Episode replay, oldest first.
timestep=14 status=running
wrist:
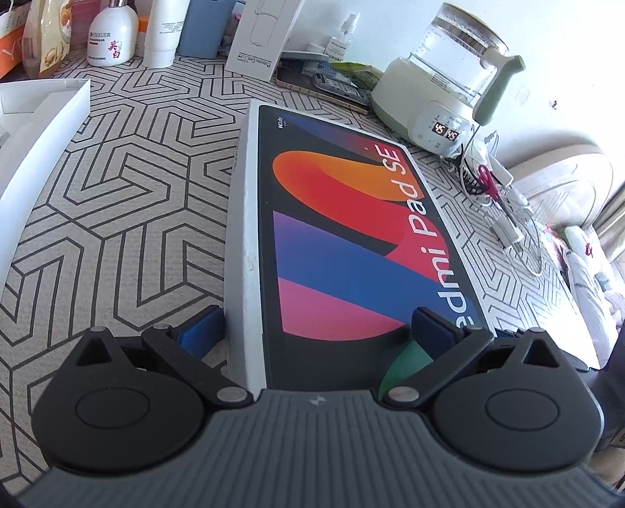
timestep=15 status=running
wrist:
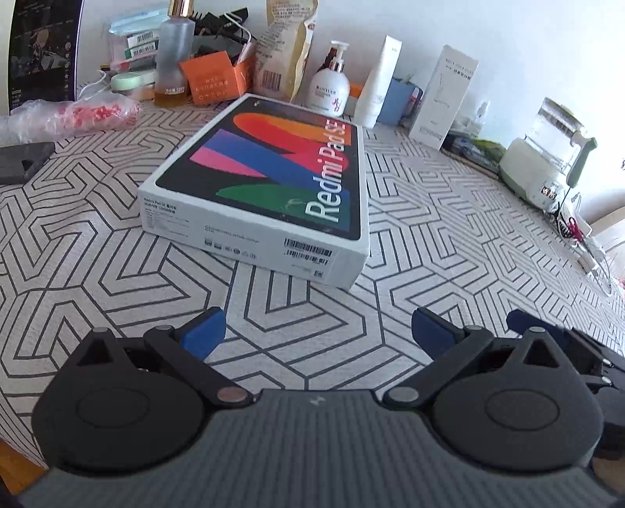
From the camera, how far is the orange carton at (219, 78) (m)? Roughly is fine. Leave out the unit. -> 0.38
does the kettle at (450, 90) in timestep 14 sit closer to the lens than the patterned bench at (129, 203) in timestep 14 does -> no
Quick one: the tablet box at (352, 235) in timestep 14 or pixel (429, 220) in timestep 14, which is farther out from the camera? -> pixel (429, 220) in timestep 14
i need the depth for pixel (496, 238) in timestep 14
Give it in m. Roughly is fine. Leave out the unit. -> 0.36
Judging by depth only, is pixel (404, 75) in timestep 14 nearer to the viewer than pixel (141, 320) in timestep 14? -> no
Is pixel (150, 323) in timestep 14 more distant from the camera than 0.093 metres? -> yes
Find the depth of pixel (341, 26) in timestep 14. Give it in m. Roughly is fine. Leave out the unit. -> 0.41
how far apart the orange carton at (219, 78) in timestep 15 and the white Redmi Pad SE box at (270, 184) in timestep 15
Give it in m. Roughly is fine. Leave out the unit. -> 0.28
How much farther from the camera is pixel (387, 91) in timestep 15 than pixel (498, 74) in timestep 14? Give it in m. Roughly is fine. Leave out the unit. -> 0.21
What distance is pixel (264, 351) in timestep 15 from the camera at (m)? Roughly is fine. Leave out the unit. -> 0.17
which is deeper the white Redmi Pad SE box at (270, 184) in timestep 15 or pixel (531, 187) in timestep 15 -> pixel (531, 187) in timestep 15
